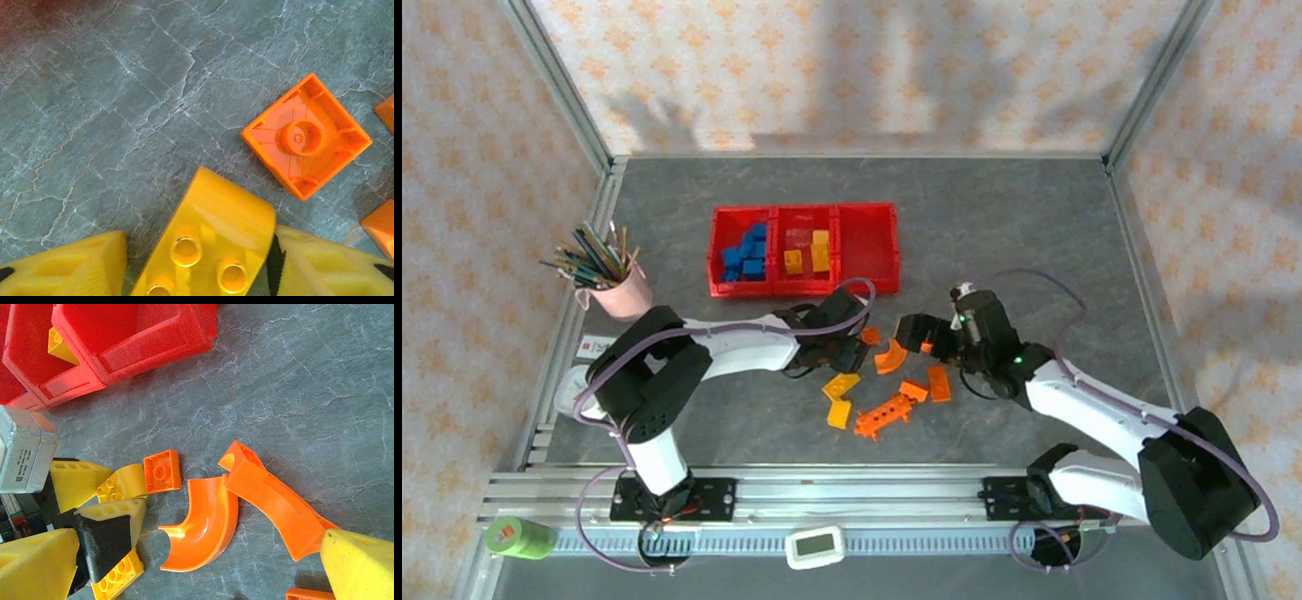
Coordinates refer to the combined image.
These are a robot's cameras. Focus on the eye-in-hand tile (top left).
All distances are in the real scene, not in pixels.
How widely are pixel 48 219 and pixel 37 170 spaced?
20mm

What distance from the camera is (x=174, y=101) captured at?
0.315 ft

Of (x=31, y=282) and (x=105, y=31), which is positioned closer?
(x=31, y=282)

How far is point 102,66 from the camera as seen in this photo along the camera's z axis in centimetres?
9.7

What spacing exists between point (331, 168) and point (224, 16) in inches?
2.80

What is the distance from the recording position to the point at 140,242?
0.094m

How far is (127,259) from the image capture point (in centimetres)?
9.1

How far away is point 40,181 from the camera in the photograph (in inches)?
3.75

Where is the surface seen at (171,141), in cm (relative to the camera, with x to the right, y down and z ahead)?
(-0.9, -0.3, 9.6)

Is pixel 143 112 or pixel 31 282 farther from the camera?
pixel 143 112

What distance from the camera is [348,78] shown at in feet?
0.316

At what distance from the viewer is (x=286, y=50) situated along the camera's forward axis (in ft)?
0.317

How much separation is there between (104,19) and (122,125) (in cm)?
4.4

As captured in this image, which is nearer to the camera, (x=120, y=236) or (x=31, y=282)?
(x=31, y=282)

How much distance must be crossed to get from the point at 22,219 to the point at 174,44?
9.2 cm

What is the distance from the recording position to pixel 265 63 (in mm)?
97

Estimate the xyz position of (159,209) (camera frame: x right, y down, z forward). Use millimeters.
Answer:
(-14, 24, 95)
